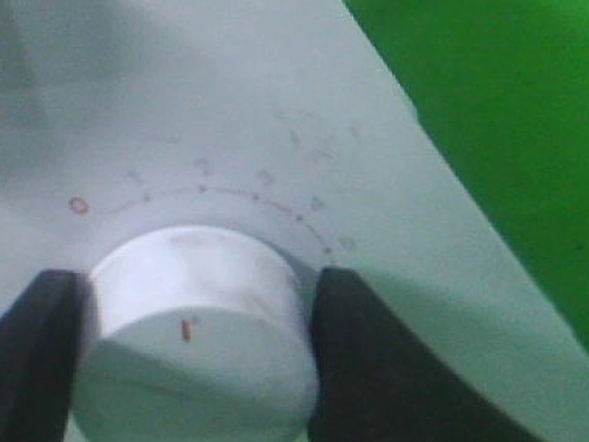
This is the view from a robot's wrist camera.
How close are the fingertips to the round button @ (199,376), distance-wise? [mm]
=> 14 millimeters
